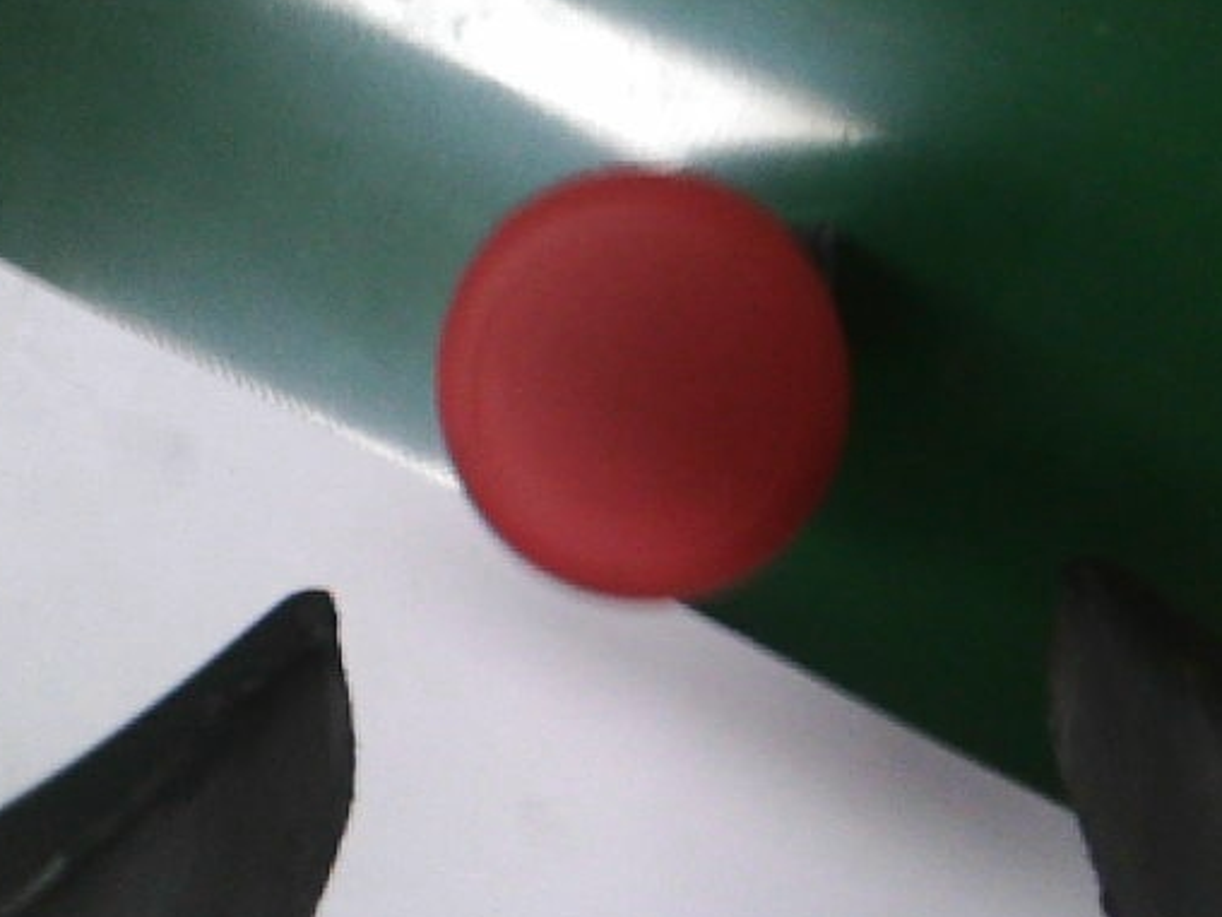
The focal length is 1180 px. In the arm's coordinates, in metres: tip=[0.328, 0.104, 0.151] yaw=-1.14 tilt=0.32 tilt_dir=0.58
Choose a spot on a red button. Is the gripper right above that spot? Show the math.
Red button: pixel (643, 374)
Where the gripper would land: (736, 531)
Offset right in the picture ≈ -0.005 m
Offset up in the picture ≈ 0.031 m
Picture right, in the arm's axes = (cos(yaw), sin(yaw)) = (cos(-1.14), sin(-1.14)) = (0.418, -0.909)
Picture up, in the arm's axes = (-sin(yaw), cos(yaw)) = (0.909, 0.418)
Move = offset right × picture right + offset up × picture up = -0.005 × (0.418, -0.909) + 0.031 × (0.909, 0.418) = (0.026, 0.018) m
New position = tip + move = (0.328, 0.104) + (0.026, 0.018) = (0.354, 0.122) m
Distance to move = √(0.026² + 0.018²) = 0.032 m
Lined up (within 0.02 m)? 0.032 ≥ 0.02, so no
